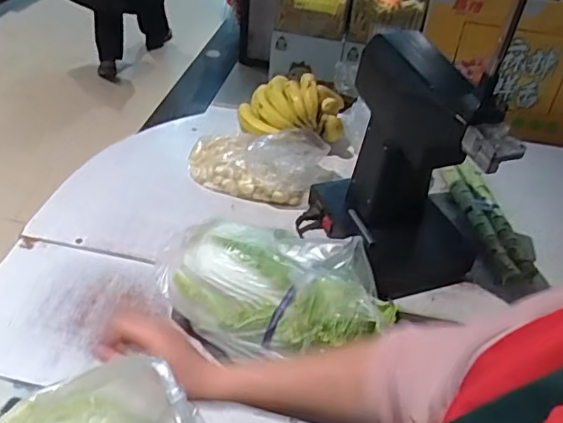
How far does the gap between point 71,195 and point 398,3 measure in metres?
1.717

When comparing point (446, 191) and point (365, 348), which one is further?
point (446, 191)

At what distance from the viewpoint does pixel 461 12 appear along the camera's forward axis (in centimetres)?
222.6

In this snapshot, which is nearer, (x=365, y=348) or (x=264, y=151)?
(x=365, y=348)

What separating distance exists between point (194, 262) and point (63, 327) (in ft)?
0.773

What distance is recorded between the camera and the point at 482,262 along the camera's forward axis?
0.975 m

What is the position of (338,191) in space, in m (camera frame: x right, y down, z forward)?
(0.109, -0.038, 1.072)

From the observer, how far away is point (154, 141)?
4.257ft

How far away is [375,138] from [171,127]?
0.574 m

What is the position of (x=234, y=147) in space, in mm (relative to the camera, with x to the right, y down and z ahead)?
(-97, -132, 1154)

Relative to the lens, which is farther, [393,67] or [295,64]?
[295,64]

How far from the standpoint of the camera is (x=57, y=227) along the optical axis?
100.1 cm

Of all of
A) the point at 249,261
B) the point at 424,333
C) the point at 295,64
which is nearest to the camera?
the point at 424,333

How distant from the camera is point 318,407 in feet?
1.748

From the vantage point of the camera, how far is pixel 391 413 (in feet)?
1.646

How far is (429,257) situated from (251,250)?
35.1 cm

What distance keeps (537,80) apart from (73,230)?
201.1 centimetres

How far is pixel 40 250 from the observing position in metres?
0.966

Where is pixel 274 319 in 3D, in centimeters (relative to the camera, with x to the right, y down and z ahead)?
(-1.0, 14.4, 75.1)

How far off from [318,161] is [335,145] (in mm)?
72

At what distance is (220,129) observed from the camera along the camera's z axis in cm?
136.2

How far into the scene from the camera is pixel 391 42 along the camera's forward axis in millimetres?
871

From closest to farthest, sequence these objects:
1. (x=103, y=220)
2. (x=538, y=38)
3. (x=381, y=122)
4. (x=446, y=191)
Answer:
(x=381, y=122)
(x=103, y=220)
(x=446, y=191)
(x=538, y=38)
